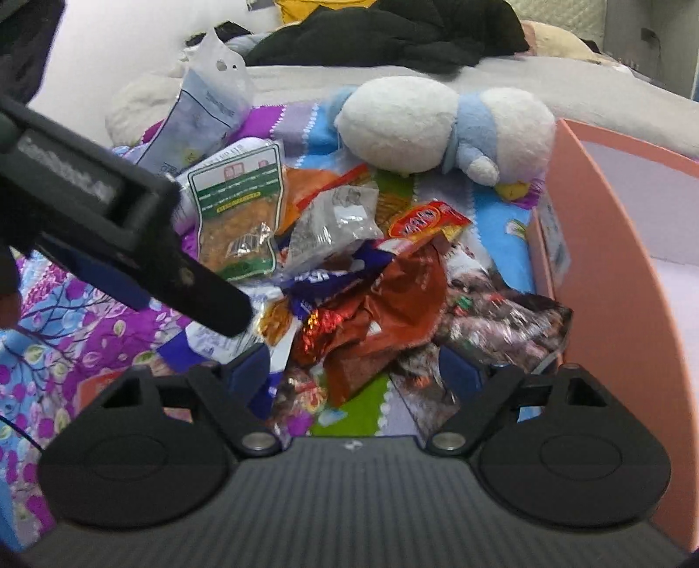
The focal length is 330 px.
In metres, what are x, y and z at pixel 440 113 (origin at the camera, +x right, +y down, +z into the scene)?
(0.079, -0.144, 0.267)

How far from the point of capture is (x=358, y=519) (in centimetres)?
3.8

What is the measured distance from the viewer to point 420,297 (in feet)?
0.654

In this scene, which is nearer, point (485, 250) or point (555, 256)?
point (555, 256)

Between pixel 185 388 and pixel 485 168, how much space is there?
0.929 ft

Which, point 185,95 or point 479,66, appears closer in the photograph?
point 185,95

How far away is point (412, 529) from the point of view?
0.117ft

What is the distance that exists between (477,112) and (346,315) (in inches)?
8.68

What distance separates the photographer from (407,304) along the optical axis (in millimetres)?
202

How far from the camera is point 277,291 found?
19.5cm

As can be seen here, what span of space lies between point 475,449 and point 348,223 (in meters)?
0.181

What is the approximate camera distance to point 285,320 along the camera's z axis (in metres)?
0.189

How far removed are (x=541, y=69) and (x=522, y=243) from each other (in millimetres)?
550

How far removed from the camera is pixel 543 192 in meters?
0.223

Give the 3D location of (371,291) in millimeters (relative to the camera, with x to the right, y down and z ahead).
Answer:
(11, 14, 218)

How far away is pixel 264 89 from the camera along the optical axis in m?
0.470

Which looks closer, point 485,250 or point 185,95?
point 485,250

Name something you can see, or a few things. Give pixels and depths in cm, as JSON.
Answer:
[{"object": "red-brown packet", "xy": [385, 315], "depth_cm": 20.4}]
